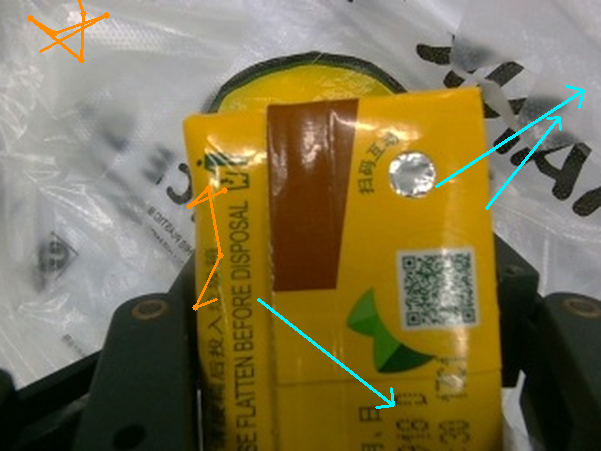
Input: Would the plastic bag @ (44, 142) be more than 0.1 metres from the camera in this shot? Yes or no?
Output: Yes
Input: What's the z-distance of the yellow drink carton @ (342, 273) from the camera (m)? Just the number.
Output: 0.067
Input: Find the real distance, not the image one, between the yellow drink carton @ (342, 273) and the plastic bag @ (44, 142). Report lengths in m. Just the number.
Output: 0.144
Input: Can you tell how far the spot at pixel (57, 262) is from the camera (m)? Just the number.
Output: 0.163
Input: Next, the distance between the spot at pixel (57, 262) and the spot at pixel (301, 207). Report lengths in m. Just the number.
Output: 0.135
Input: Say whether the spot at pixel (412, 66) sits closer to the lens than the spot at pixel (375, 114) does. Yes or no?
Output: No
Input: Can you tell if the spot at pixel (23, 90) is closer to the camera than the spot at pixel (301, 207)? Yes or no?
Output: No
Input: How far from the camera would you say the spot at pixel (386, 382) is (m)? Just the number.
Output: 0.066
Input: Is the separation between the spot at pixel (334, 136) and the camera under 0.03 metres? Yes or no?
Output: No
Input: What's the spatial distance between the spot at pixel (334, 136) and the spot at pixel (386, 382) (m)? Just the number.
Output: 0.041
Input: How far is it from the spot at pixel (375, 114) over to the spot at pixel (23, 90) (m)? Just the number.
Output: 0.147
